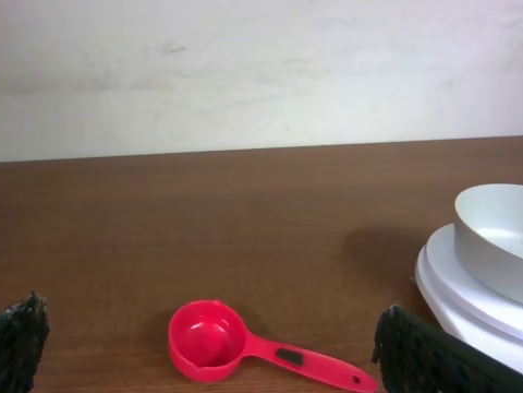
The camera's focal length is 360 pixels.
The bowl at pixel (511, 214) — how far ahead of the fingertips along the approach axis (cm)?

20.6 cm

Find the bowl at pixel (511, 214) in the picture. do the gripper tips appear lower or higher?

Lower

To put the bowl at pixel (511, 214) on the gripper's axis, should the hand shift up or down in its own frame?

Down

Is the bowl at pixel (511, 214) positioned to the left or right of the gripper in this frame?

Right

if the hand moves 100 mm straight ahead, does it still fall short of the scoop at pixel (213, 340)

Yep

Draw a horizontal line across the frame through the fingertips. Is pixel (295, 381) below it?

Yep

